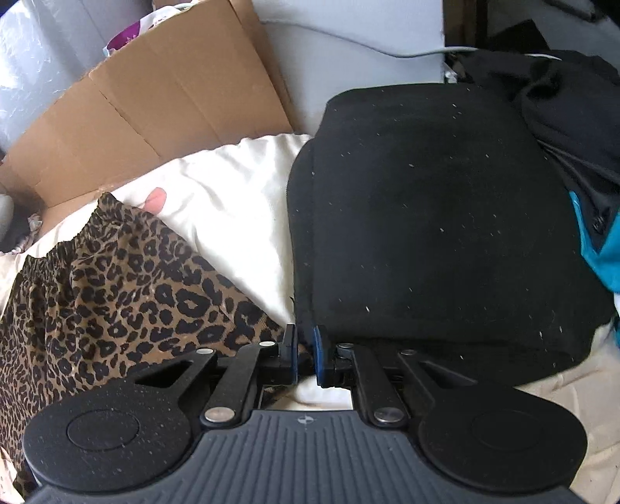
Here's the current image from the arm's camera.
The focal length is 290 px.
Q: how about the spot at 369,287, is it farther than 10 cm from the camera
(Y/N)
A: Y
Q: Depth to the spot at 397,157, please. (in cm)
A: Close to 23.1 cm.
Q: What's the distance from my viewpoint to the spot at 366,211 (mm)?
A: Close to 213 mm.
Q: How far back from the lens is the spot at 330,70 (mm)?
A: 321 mm, roughly.
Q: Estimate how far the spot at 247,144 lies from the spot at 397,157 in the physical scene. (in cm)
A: Somewhere around 20.7 cm.
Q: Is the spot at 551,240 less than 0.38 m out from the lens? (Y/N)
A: Y
